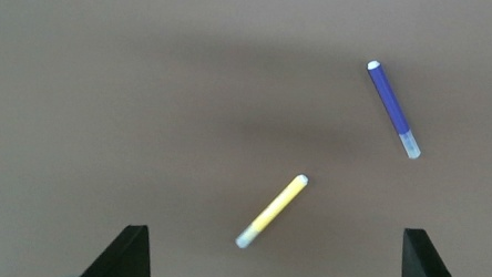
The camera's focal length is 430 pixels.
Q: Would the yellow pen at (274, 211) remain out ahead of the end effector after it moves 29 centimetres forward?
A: yes
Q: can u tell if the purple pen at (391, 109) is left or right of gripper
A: The answer is right.
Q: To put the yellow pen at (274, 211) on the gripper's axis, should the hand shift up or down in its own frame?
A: It's down in the gripper's frame.
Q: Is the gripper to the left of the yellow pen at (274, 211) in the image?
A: no
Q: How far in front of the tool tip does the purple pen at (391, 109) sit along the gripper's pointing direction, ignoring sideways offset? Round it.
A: The purple pen at (391, 109) is 35 centimetres ahead.
